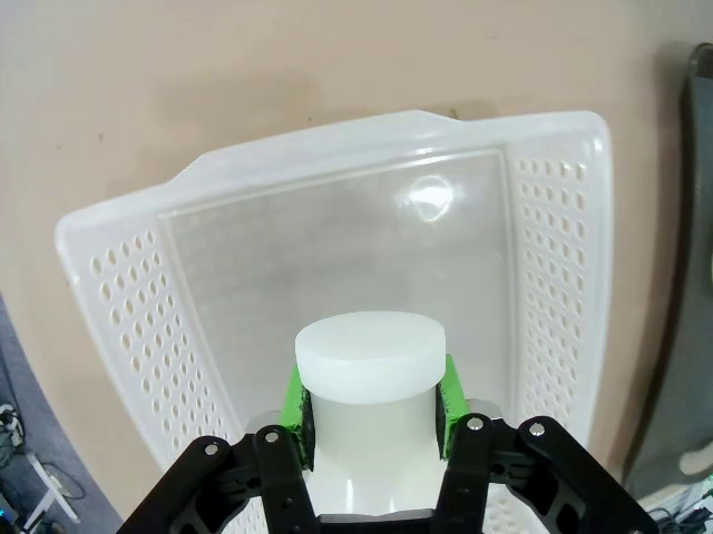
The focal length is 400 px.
Q: Identify whichever of pixel [472, 45] and pixel [686, 427] lies farther from the camera.
A: pixel [686, 427]
Q: which is deeper pixel [664, 422] or pixel [90, 505]
A: pixel [90, 505]
Q: What is the distance between the camera and pixel [138, 174] in m?
A: 0.192 m
Q: I want to know how far pixel [538, 286] is from the camera. Give it in m.
A: 0.196 m
